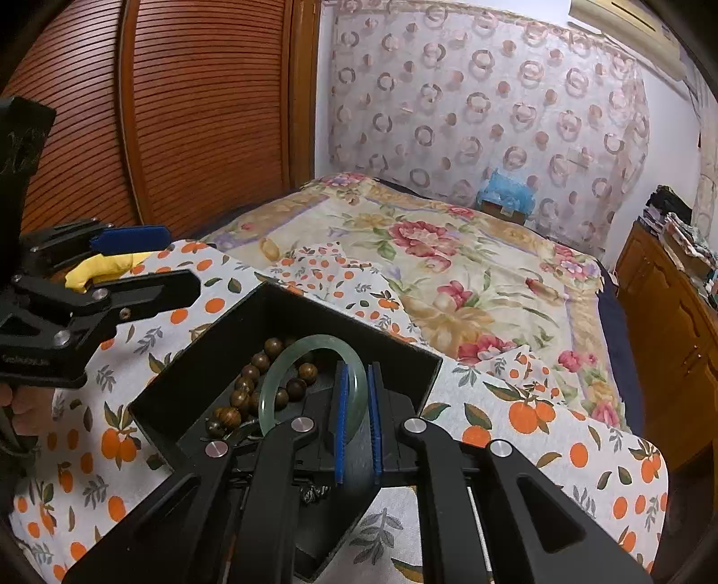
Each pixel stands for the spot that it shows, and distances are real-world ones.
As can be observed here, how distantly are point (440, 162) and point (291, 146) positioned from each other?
3.533 ft

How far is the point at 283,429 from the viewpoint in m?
0.07

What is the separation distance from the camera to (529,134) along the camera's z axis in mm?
1262

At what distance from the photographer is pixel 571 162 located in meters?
1.19

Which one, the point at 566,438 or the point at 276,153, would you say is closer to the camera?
the point at 566,438

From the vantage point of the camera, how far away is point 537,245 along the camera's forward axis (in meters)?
0.98

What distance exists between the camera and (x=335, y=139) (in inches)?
75.69

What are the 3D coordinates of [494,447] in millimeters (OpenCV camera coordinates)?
(40, 42, 65)

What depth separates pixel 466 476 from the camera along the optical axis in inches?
2.58

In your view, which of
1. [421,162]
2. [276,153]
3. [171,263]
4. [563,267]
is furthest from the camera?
[421,162]

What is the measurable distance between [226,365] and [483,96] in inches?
76.66

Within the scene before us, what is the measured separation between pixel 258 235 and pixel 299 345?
74.9cm

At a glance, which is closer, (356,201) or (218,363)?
(218,363)

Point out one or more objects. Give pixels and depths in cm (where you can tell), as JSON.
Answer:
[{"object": "black box", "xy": [198, 373], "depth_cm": 14.8}, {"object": "pale green bangle", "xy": [287, 364]}]

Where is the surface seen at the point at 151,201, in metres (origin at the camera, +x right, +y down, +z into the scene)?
(-0.646, -0.319, 0.645)

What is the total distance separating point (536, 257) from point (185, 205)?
1.32 metres

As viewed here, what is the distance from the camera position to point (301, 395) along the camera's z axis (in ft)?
0.58

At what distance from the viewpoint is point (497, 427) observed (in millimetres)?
164
